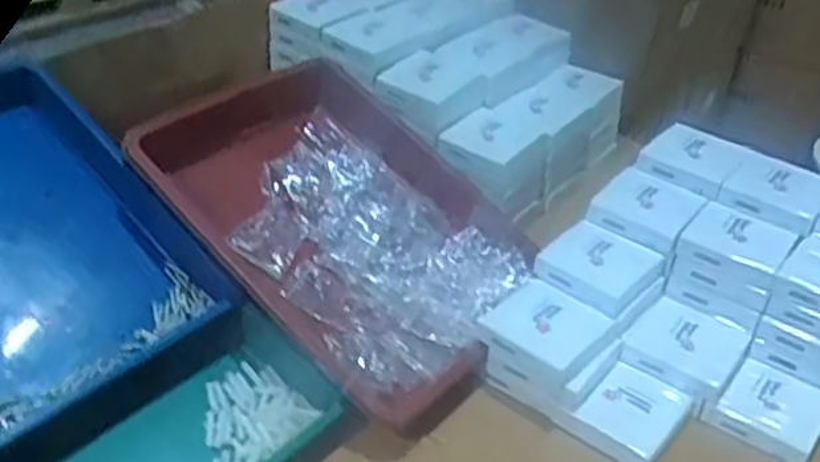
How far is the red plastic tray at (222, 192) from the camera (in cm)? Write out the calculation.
Endpoints: (150, 118), (445, 415)
Physical size ≈ 38.9 cm
Apparent size = √((445 − 150)² + (415 − 118)²) = 419 px
Focal length ≈ 820 px
Distance from the camera = focal length × physical size / apparent size = 820 × 38.9 / 419 = 76.1 cm
